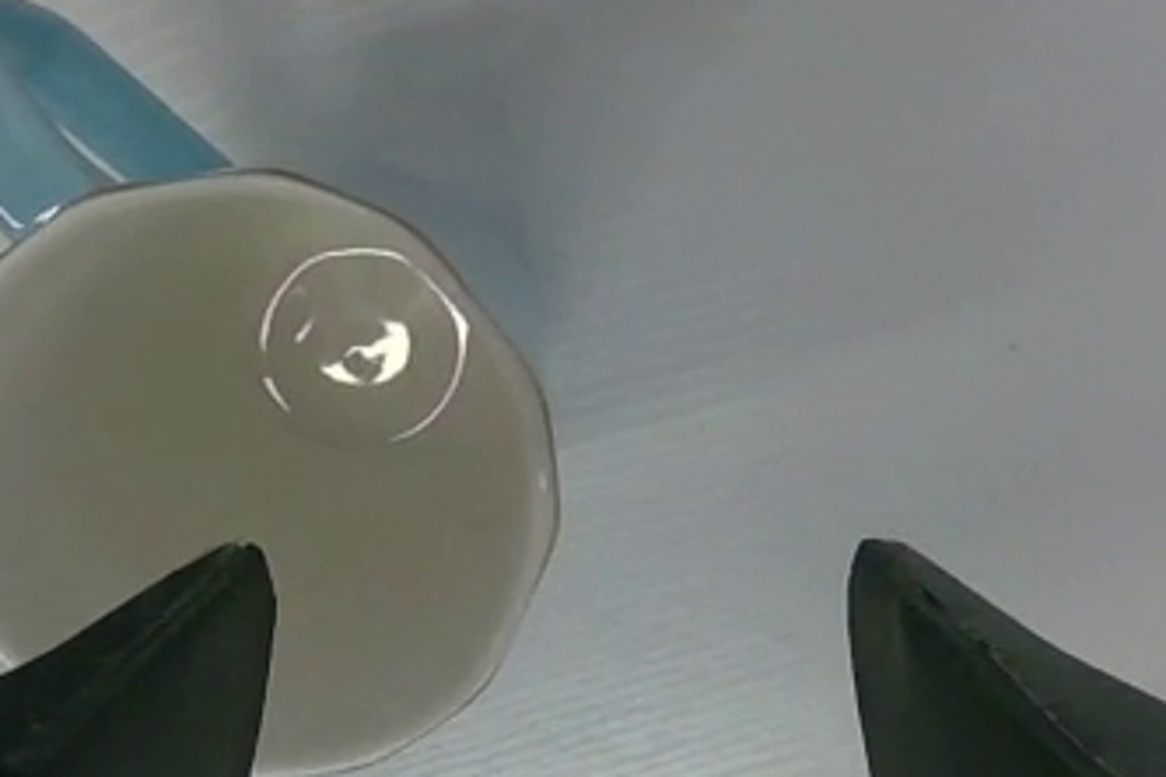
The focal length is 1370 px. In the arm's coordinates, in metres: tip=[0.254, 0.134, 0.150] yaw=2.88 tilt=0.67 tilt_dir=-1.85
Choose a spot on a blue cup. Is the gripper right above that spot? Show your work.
Blue cup: at (232, 470)
Going straight down, the gripper lands at: (555, 498)
Error right in the picture ≈ -0.044 m
Error up in the picture ≈ 0.003 m
Picture right, in the arm's axes = (cos(yaw), sin(yaw)) = (cos(2.88), sin(2.88)) = (-0.966, 0.259)
Picture up, in the arm's axes = (-sin(yaw), cos(yaw)) = (-0.259, -0.966)
Move = error right × picture right + error up × picture up = -0.044 × (-0.966, 0.259) + 0.003 × (-0.259, -0.966) = (0.042, -0.014) m
Goal = tip + move = (0.254, 0.134) + (0.042, -0.014) = (0.296, 0.120) m
Distance to move = √(0.042² + (-0.014)²) = 0.044 m
Lined up (within 0.02 m)? 0.044 ≥ 0.02, so no
